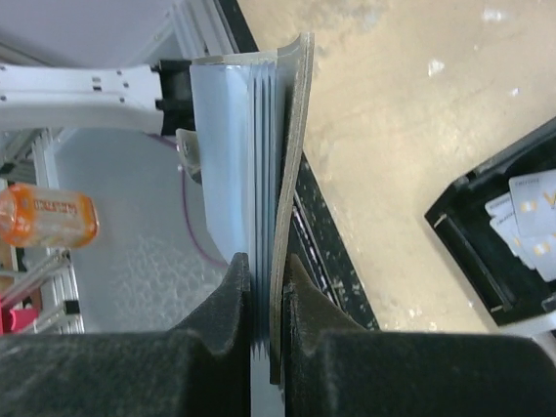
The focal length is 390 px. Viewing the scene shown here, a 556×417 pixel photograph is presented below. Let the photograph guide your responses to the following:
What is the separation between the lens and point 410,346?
34 millimetres

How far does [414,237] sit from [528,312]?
0.135m

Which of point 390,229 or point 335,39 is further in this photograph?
point 335,39

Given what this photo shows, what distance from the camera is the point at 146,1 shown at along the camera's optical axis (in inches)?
25.63

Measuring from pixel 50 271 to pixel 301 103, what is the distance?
2.794 ft

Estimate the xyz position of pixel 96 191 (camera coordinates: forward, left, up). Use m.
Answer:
(0.745, 0.357, 0.033)

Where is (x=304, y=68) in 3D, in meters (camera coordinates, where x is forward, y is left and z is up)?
(0.094, -0.006, 0.034)

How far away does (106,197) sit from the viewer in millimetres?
722

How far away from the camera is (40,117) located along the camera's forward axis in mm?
393

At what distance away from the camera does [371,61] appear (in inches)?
18.37

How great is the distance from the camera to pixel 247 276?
0.116 metres

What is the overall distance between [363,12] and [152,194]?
0.423 m

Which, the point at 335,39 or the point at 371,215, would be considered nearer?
the point at 371,215

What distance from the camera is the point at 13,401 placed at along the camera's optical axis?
0.099 feet

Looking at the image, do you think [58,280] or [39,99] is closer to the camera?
[39,99]

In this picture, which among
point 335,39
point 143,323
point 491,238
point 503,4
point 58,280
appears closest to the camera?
point 491,238

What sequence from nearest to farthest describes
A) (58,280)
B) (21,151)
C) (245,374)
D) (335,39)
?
(245,374) → (335,39) → (58,280) → (21,151)

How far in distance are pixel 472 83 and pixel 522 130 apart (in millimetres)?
71

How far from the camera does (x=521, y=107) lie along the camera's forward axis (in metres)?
0.373

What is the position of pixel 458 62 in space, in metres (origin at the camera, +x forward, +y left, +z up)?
(0.411, -0.192, 0.155)

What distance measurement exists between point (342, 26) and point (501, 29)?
0.605 feet

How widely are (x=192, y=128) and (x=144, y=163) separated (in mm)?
258

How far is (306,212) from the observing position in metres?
0.492
